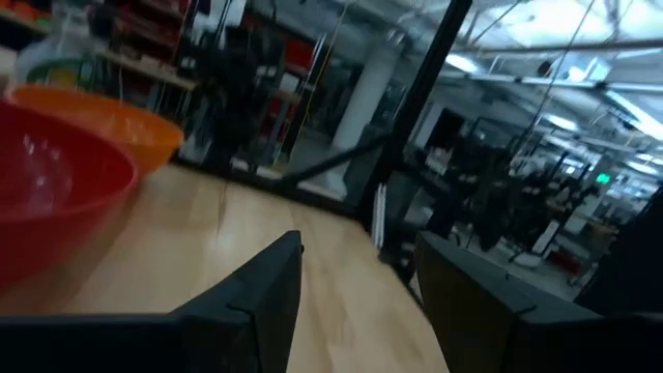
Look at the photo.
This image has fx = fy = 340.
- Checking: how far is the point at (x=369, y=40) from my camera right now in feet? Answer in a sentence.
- The distance from the camera to the point at (x=369, y=40) is 15.7 ft.
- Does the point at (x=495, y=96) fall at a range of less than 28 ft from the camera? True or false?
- True.
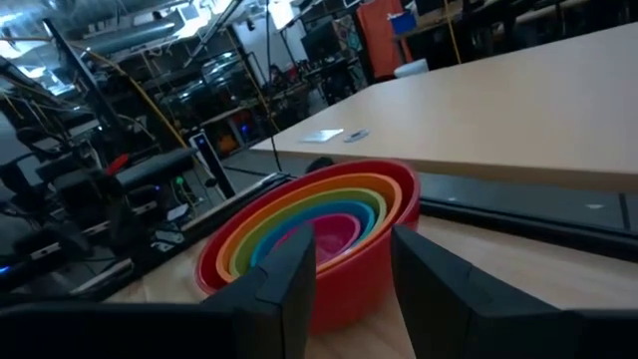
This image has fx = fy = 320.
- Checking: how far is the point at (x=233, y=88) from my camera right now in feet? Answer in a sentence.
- The distance from the camera to the point at (x=233, y=88) is 18.0 ft.
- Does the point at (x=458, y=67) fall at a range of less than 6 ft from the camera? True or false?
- True.
